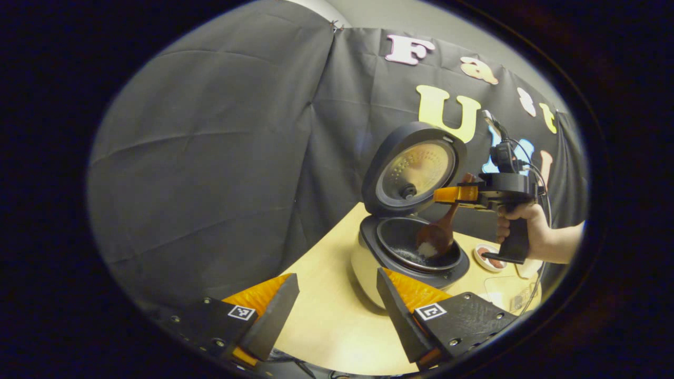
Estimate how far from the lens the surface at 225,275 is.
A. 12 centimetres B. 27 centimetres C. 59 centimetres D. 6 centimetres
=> C
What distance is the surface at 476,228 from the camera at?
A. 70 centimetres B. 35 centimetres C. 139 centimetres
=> A
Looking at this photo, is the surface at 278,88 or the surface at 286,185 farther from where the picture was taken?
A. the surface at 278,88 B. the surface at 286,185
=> B
